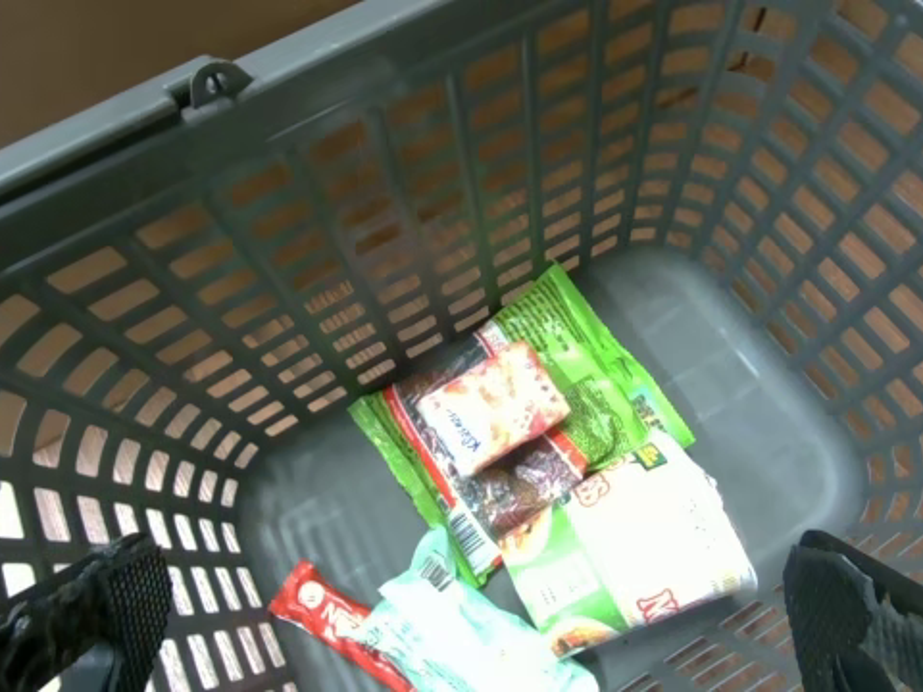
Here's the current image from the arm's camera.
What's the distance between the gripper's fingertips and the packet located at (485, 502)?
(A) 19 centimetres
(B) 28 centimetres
B
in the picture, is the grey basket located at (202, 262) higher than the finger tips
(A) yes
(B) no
A
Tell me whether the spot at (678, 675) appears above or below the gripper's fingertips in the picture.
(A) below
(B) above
A
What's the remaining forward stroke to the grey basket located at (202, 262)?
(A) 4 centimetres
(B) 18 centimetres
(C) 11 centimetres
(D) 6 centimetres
B
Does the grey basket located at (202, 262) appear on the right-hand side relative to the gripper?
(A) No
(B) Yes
A
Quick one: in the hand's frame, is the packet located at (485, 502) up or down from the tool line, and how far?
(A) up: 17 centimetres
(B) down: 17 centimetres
B
